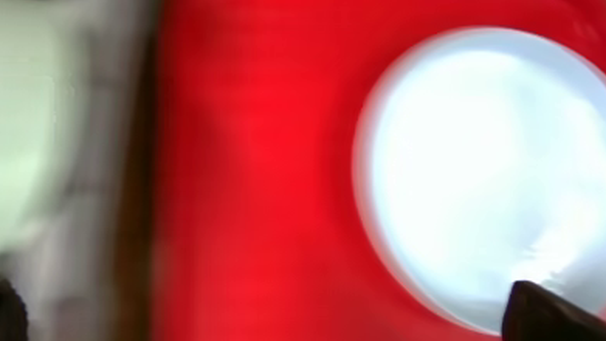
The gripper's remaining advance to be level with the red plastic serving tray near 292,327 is 5 inches.
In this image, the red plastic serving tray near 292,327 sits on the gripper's right.
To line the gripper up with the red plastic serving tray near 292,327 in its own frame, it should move 1 inch right and 6 inches down.
